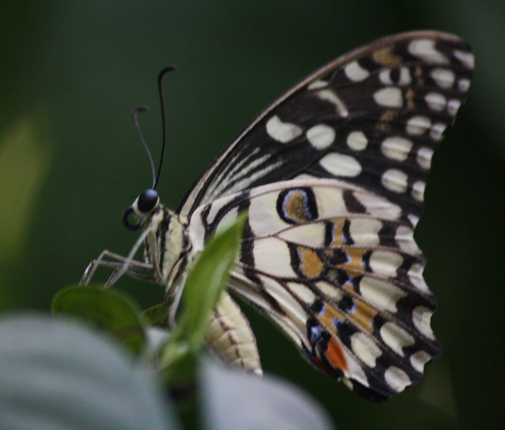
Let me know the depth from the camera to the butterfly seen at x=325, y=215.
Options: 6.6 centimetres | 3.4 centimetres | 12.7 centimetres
12.7 centimetres
